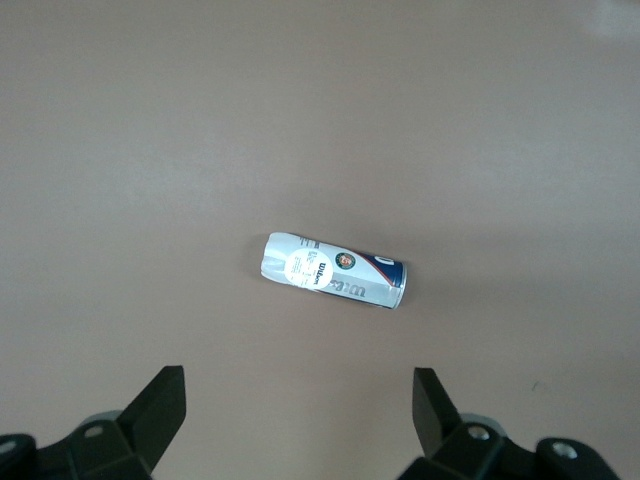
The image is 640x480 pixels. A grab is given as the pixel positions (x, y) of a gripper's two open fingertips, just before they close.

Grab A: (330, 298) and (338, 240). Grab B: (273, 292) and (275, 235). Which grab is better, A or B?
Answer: A

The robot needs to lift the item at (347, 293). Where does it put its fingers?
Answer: [[326, 297], [341, 241]]

